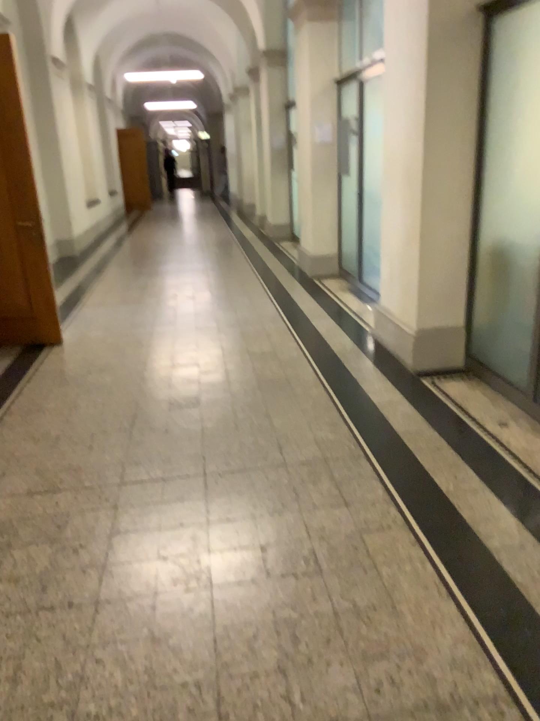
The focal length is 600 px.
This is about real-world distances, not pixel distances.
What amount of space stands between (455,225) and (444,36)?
1092 millimetres

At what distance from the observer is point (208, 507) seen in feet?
8.60

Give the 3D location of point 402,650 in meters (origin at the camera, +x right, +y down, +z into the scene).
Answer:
(0.40, 0.90, 1.83)

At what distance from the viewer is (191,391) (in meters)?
3.91

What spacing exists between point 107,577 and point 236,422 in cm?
137

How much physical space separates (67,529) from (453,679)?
160 cm

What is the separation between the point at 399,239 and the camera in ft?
13.5

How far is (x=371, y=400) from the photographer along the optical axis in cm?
367

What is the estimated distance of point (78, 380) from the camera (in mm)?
4227

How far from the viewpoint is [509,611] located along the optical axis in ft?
6.43

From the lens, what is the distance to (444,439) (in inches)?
122

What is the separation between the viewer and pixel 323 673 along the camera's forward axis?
69.3 inches

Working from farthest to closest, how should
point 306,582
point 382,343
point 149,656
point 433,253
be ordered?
point 382,343 → point 433,253 → point 306,582 → point 149,656

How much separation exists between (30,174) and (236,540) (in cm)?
365

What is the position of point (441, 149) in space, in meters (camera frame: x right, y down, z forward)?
(1.04, -1.28, 3.65)

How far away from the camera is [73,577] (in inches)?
87.1

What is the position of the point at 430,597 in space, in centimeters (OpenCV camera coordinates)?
(55, 82, 204)

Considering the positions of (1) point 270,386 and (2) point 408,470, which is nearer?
(2) point 408,470

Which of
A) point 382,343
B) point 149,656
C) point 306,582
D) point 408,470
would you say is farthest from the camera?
point 382,343

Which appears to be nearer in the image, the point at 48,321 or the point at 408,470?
the point at 408,470

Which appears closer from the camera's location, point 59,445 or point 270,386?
point 59,445

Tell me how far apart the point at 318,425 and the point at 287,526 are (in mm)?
980

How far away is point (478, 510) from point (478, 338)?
178cm
